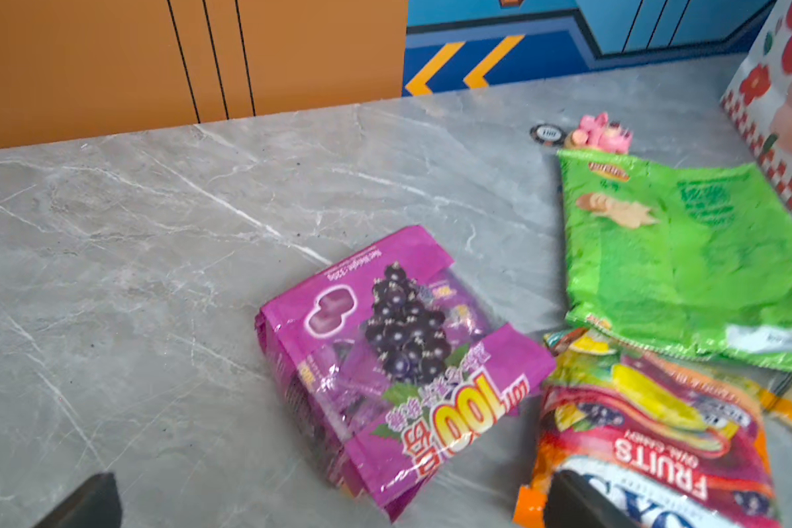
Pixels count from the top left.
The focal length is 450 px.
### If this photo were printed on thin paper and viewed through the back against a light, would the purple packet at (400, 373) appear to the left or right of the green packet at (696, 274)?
right

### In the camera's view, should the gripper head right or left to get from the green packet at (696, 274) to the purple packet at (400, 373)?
left

